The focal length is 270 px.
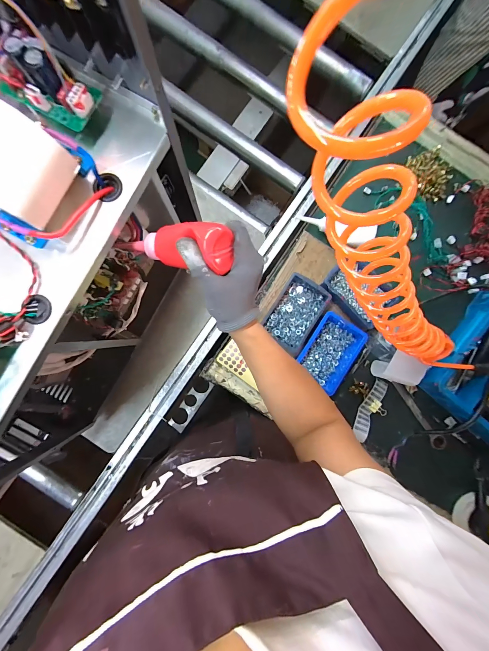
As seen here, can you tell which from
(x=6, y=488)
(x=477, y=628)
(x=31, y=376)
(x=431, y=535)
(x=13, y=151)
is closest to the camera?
(x=477, y=628)

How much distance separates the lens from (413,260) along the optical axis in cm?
61.9

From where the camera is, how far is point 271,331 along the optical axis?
546mm

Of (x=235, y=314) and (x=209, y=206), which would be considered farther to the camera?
(x=209, y=206)

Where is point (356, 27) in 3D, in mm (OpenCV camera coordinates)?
(283, -757, 673)

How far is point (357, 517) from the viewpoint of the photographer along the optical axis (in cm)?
20.5

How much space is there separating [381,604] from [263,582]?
0.227 feet

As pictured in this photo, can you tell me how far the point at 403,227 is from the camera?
20.6 centimetres

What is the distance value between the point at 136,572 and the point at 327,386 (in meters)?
0.450

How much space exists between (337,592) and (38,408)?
546mm

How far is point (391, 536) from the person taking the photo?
18.9cm

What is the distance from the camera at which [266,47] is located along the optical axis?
1.290m

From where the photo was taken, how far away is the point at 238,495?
22.9 centimetres

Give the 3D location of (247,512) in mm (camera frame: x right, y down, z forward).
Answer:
(2, 151, 215)

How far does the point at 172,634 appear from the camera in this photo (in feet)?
0.467

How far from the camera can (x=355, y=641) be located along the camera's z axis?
15.1 cm

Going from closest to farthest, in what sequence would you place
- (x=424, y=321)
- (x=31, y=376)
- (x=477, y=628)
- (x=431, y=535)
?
(x=477, y=628)
(x=431, y=535)
(x=31, y=376)
(x=424, y=321)

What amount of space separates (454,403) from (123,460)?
27.73 inches

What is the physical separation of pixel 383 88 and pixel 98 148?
0.736 metres

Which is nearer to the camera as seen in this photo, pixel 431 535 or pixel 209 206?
pixel 431 535

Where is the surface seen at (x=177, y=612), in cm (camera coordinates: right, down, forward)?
(-3.8, 16.4, 15.1)

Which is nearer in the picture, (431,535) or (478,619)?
(478,619)

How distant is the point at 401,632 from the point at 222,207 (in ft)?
2.129
